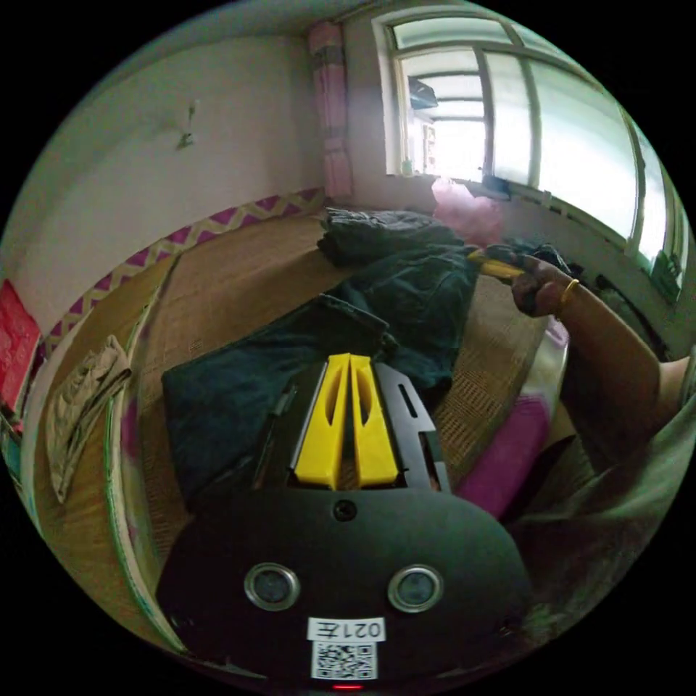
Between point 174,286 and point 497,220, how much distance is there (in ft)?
5.134

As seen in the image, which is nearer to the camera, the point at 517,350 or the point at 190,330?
the point at 517,350

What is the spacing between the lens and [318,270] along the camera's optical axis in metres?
0.603

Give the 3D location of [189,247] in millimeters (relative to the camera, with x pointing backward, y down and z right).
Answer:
(-1213, -852, -1302)

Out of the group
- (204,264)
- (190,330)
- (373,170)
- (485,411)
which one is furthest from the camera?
(373,170)

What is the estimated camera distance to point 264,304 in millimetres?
487

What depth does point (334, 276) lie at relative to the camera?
1.855 ft

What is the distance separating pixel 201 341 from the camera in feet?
1.306

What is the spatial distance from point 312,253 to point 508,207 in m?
1.220

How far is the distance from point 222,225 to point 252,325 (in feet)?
5.247

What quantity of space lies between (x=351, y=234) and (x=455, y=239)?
14.78 inches

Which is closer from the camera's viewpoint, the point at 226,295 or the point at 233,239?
the point at 226,295

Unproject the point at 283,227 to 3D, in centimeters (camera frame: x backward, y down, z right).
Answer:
(-114.0, -81.4, -44.1)

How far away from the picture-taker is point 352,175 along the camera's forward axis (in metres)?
1.363

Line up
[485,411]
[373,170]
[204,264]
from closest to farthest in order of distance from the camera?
[485,411]
[204,264]
[373,170]

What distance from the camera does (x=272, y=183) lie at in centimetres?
133.3

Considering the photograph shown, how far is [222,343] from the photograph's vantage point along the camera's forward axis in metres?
0.389

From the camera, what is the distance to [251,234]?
1100 millimetres

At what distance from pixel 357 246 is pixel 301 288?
22.7 centimetres

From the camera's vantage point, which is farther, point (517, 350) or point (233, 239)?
point (233, 239)

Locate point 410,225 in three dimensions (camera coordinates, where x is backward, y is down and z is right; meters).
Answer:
(-0.606, -0.435, 0.202)

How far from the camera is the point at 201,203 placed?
1.107m

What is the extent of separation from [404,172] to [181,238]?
1.816 metres
